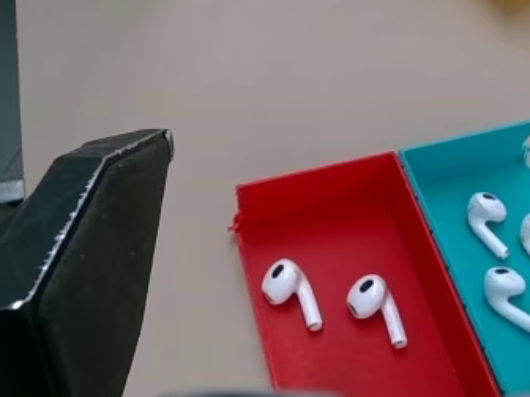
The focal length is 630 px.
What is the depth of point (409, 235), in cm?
26.7
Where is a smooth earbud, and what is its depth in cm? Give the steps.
Position in the image: (284, 281)
Edges: (267, 272), (317, 306)
Span in pixels = √((317 - 267)² + (306 - 272)²) = 60 px
Real span ≈ 2.5 cm
Distance from the camera = focal length · real span / span in pixels = 630 · 2.5 / 60 = 26.2 cm
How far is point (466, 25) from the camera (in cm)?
36.6
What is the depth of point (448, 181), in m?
0.29
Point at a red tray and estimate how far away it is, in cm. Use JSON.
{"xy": [347, 219], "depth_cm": 28.1}
